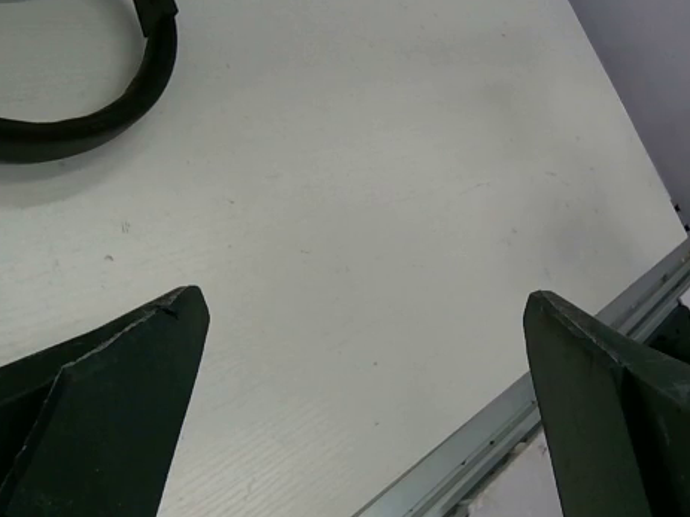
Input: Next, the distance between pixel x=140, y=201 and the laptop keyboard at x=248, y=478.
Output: There isn't a laptop keyboard in this view.
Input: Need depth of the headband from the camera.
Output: About 29.9 centimeters.
